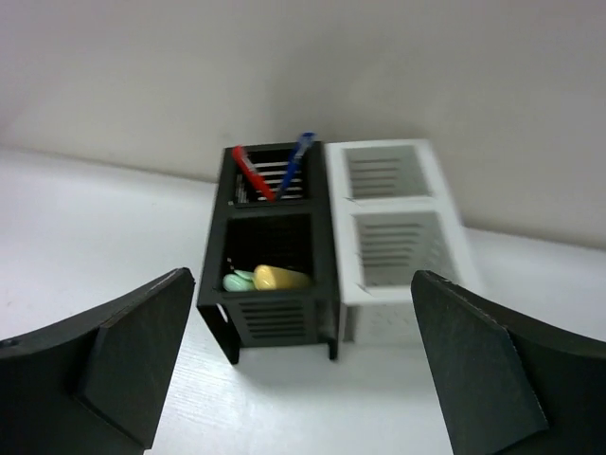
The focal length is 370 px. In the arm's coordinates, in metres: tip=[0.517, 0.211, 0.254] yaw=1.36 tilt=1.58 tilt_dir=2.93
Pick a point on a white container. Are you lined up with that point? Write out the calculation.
White container: at (396, 223)
Spot straight below the gripper: (319, 431)
Error right in the image ≈ 0.078 m
Error up in the image ≈ 0.143 m
Image right, in the arm's axes = (cos(yaw), sin(yaw)) = (cos(1.36), sin(1.36)) = (0.209, 0.978)
Image up, in the arm's axes = (-sin(yaw), cos(yaw)) = (-0.978, 0.209)
Move = error right × image right + error up × image up = 0.078 × (0.209, 0.978) + 0.143 × (-0.978, 0.209) = (-0.124, 0.106) m
Goal = tip + move = (0.517, 0.211) + (-0.124, 0.106) = (0.393, 0.317) m
Distance to move = √((-0.124)² + 0.106²) = 0.163 m
Lined up (within 0.02 m)? 0.163 ≥ 0.02, so no
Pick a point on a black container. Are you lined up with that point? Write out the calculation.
Black container: at (285, 232)
Spot straight below the gripper: (319, 431)
Error right in the image ≈ -0.024 m
Error up in the image ≈ 0.141 m
Image right, in the arm's axes = (cos(yaw), sin(yaw)) = (cos(1.36), sin(1.36)) = (0.209, 0.978)
Image up, in the arm's axes = (-sin(yaw), cos(yaw)) = (-0.978, 0.209)
Move = error right × image right + error up × image up = -0.024 × (0.209, 0.978) + 0.141 × (-0.978, 0.209) = (-0.143, 0.006) m
Goal = tip + move = (0.517, 0.211) + (-0.143, 0.006) = (0.374, 0.217) m
Distance to move = √((-0.143)² + 0.006²) = 0.143 m
Lined up (within 0.02 m)? 0.143 ≥ 0.02, so no
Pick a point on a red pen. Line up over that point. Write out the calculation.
Red pen: at (239, 154)
Spot straight below the gripper: (319, 431)
Error right in the image ≈ -0.072 m
Error up in the image ≈ 0.228 m
Image right, in the arm's axes = (cos(yaw), sin(yaw)) = (cos(1.36), sin(1.36)) = (0.209, 0.978)
Image up, in the arm's axes = (-sin(yaw), cos(yaw)) = (-0.978, 0.209)
Move = error right × image right + error up × image up = -0.072 × (0.209, 0.978) + 0.228 × (-0.978, 0.209) = (-0.238, -0.023) m
Goal = tip + move = (0.517, 0.211) + (-0.238, -0.023) = (0.279, 0.188) m
Distance to move = √((-0.238)² + (-0.023)²) = 0.239 m
Lined up to begin with (within 0.02 m)? 0.239 ≥ 0.02, so no
